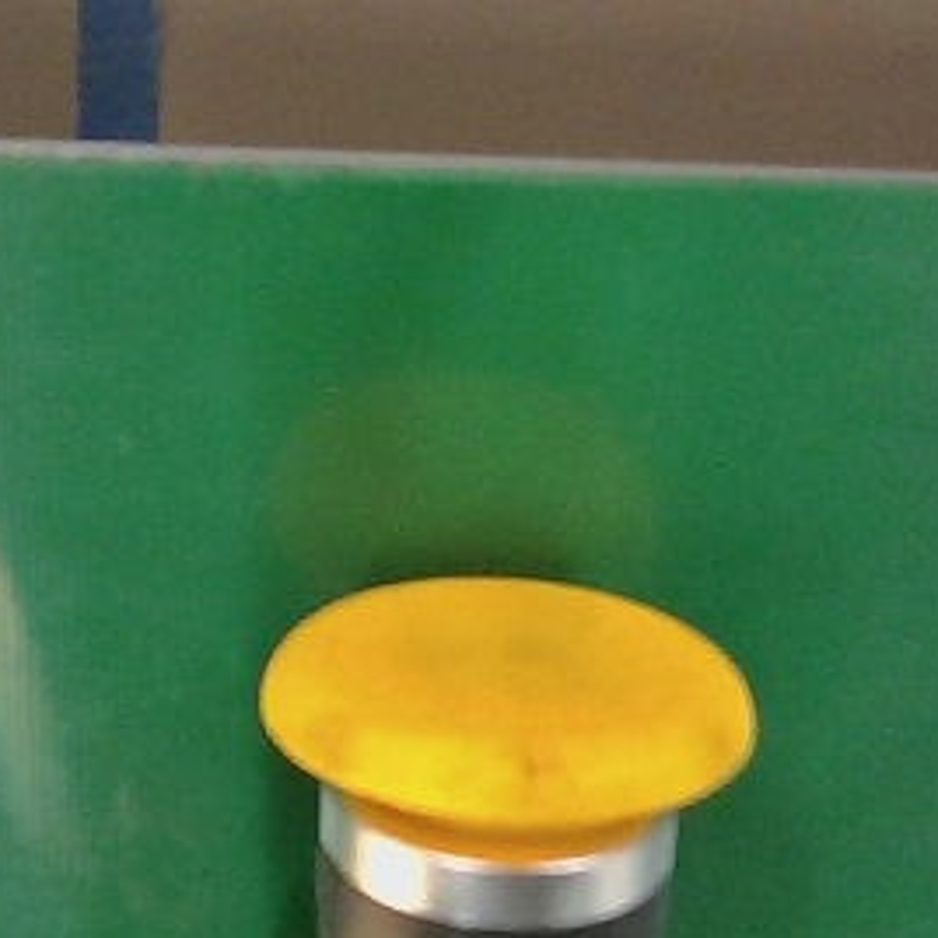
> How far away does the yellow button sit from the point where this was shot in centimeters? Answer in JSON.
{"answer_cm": 13.3}
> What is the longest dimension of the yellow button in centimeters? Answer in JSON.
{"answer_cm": 4.2}
